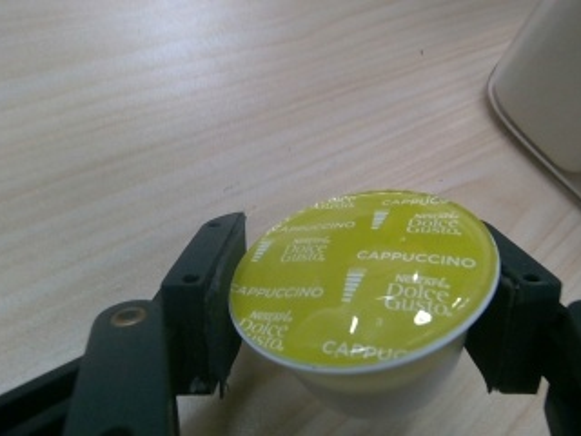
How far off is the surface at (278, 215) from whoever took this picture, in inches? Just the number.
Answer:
5.4
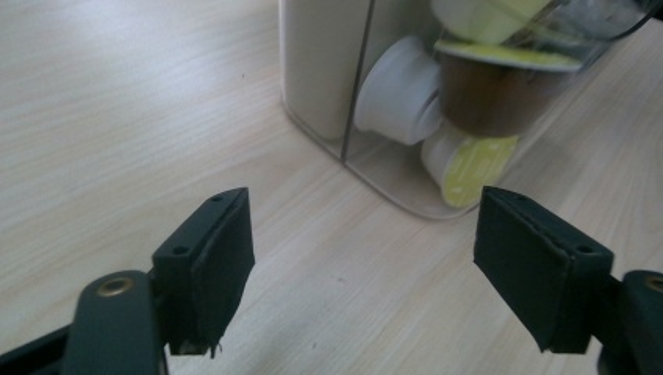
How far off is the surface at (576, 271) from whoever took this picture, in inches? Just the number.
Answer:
2.5
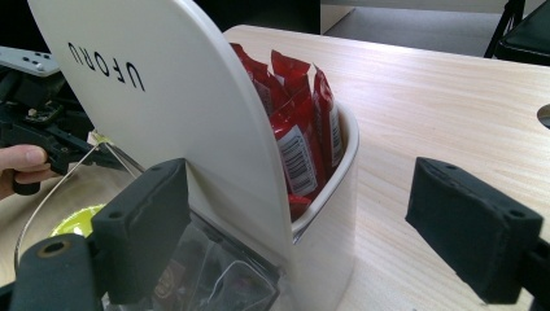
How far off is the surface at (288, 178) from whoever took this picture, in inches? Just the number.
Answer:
4.5
